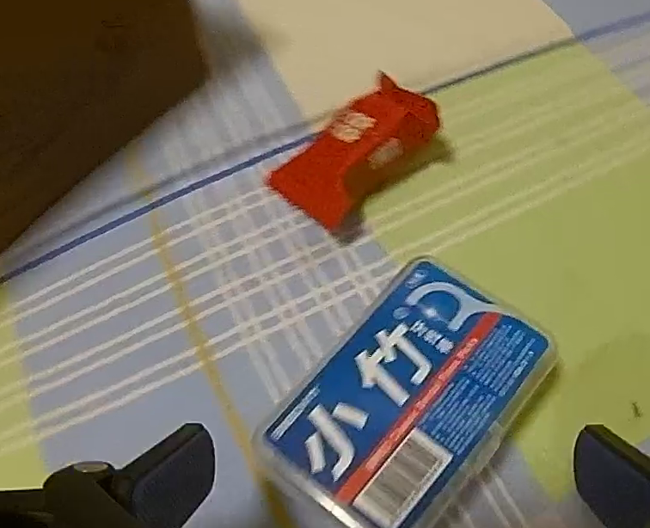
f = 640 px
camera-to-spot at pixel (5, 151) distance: 22.3 centimetres
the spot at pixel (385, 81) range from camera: 25.6 centimetres
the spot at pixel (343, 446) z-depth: 16.9 centimetres
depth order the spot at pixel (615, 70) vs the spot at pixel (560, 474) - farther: the spot at pixel (615, 70)
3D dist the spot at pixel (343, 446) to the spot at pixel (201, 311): 8.7 centimetres
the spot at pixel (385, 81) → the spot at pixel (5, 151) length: 15.5 centimetres
